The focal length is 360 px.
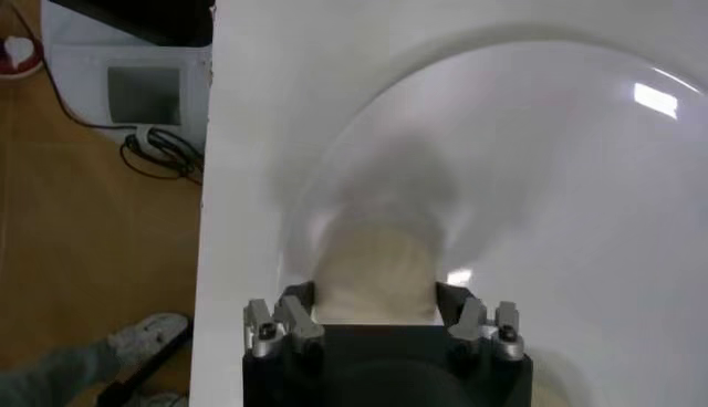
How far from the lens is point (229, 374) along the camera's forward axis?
0.262 metres

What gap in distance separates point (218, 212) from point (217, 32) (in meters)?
0.130

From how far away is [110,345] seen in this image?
93.7cm

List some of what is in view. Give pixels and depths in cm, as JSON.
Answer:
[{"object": "plate", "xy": [576, 198], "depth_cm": 23.6}]

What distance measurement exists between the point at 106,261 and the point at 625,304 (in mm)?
1189

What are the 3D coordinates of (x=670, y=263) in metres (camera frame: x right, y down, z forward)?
(0.203, 0.038, 0.233)

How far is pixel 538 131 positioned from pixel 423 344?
0.528 ft

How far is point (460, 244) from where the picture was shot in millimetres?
244

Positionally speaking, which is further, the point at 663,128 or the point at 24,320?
the point at 24,320

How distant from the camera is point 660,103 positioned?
21.6 cm

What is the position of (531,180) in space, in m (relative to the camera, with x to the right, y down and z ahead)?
(0.114, -0.016, 0.238)

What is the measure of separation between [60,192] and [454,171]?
120.4cm

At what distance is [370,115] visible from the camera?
226 millimetres

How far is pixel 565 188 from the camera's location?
0.237 meters

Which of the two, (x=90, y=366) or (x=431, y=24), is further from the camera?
(x=90, y=366)

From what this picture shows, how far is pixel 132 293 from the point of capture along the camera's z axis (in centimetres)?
101.6

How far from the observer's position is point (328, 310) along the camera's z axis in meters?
0.223

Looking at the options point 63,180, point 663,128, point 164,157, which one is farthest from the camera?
point 63,180
